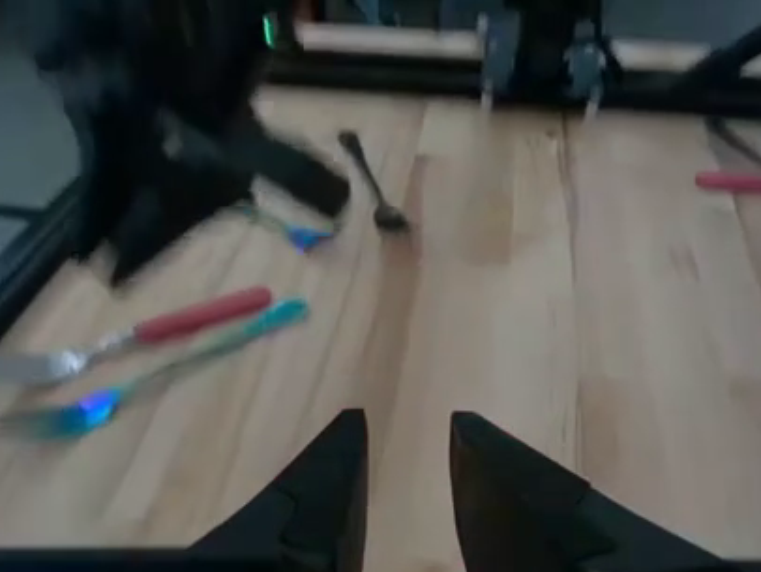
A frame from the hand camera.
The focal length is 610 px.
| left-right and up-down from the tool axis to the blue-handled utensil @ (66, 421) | 19.2 centimetres left and 11.5 centimetres down |
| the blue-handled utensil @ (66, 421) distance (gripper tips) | 31.9 centimetres |
